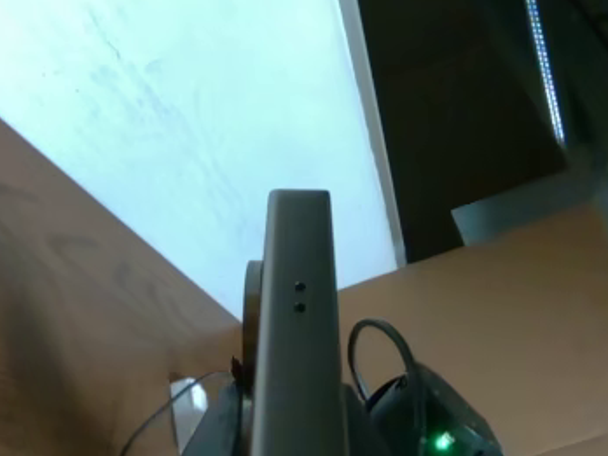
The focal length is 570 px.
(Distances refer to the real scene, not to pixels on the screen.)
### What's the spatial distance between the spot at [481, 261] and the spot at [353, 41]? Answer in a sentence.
Going straight from the spot at [481, 261] to the spot at [353, 41] covers 25.6 in.

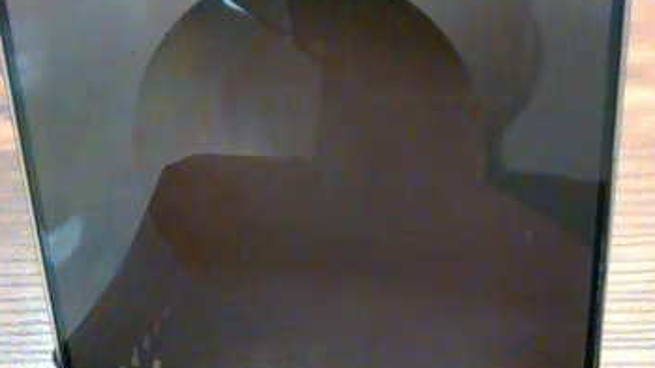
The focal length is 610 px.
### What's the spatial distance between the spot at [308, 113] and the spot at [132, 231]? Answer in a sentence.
Going straight from the spot at [308, 113] to the spot at [132, 231] covers 1.1 in.

